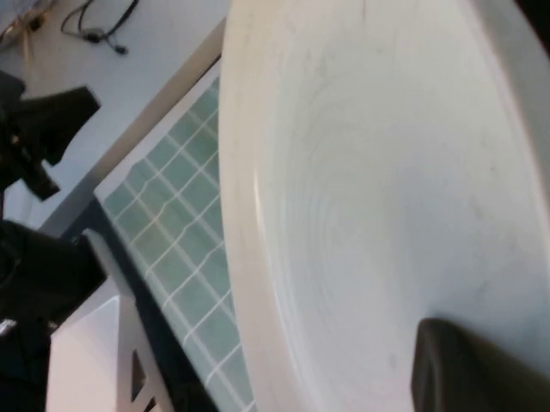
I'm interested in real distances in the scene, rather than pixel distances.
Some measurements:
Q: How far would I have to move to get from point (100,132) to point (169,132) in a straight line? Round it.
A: about 11 centimeters
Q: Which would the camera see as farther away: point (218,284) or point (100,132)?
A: point (100,132)
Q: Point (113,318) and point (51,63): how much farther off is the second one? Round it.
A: about 24 centimeters
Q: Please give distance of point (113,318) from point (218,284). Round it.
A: about 13 centimeters
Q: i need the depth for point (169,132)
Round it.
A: about 63 centimeters
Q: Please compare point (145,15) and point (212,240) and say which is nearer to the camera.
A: point (212,240)
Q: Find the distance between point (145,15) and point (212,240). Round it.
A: about 36 centimeters
